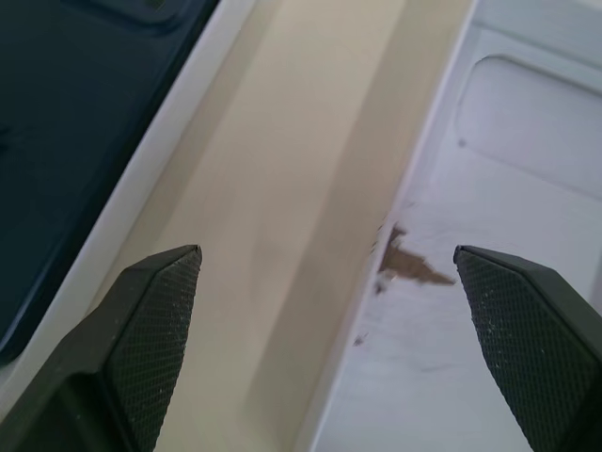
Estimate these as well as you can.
What is the direct line distance between the surface at (231, 206) and the surface at (415, 333)?
9.0 centimeters
What is the direct line distance between the surface at (254, 114) and the surface at (406, 337)?
11.4 centimeters
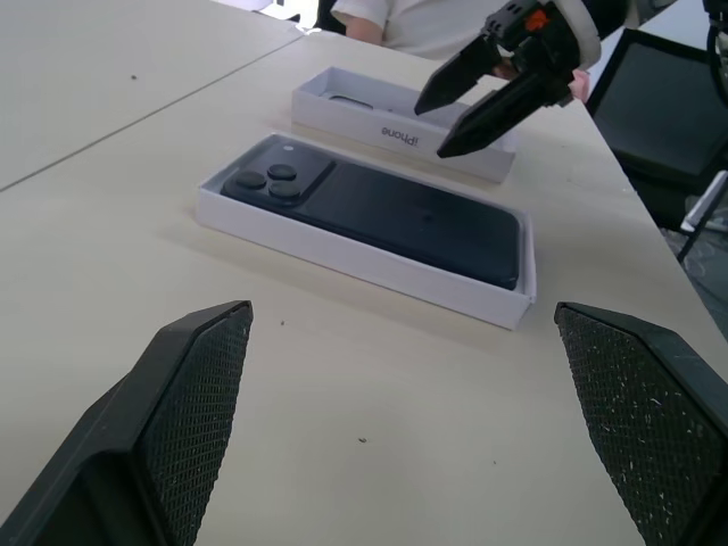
What is the direct line distance between the shallow white box at (349, 254) and the surface at (309, 234)?
2.1 centimeters
What is the direct line distance between the surface at (349, 131) and the surface at (398, 167)?
5.4 centimeters
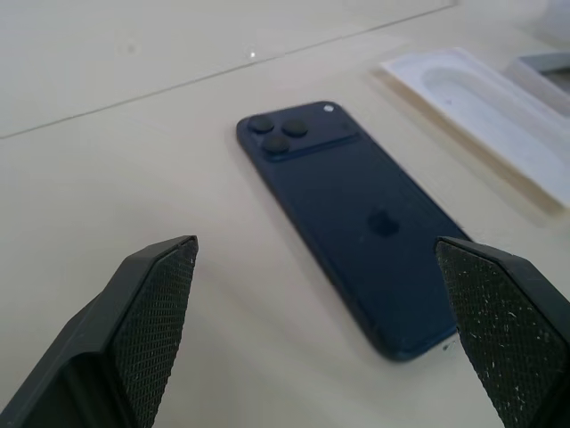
What is the direct line distance between the surface at (451, 97) and the surface at (179, 336)?
27.7 centimeters
What is the direct line distance between the surface at (443, 208) and the surface at (272, 143)?
11.4 centimeters
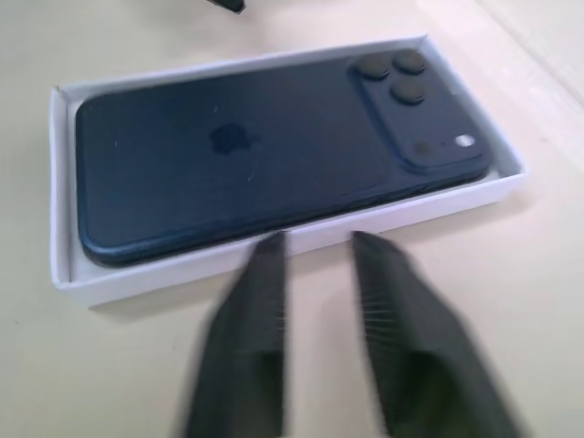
What is the direct line distance between the surface at (386, 417) and the phone at (264, 151)?
9.0 centimeters
What is the direct line distance between the surface at (140, 241) and the surface at (161, 286)?
1.7 centimeters
